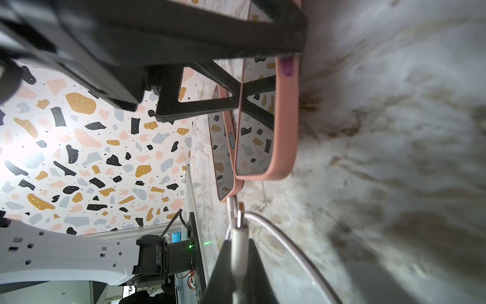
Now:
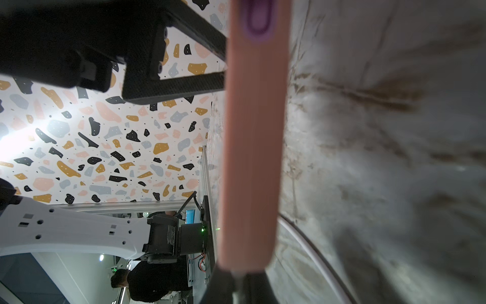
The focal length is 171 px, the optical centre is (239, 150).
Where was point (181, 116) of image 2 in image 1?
[163, 137]
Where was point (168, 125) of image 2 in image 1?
[150, 147]
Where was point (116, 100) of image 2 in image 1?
[96, 126]
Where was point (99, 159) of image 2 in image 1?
[77, 188]
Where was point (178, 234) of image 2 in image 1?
[165, 254]
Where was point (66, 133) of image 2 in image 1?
[40, 163]
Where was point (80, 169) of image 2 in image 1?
[54, 200]
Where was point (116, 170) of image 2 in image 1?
[95, 198]
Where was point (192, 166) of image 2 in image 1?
[176, 185]
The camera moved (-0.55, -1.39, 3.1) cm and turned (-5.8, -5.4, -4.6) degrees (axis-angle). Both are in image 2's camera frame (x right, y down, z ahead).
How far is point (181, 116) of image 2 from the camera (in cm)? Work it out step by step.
In image 1: (163, 137)
Lens distortion: small
With the camera's turn undone = (163, 137) rotated by (5.8, 5.4, 4.6) degrees = (183, 115)
Disparity in x = 183 - 181 = 2 px, too small to triangulate
Depth by eye ≈ 57.5 cm
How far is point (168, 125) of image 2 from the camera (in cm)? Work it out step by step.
In image 1: (150, 147)
Lens distortion: small
With the camera's turn undone = (150, 147) rotated by (5.8, 5.4, 4.6) degrees = (170, 124)
Disparity in x = 170 - 168 = 2 px, too small to triangulate
Depth by eye ≈ 58.1 cm
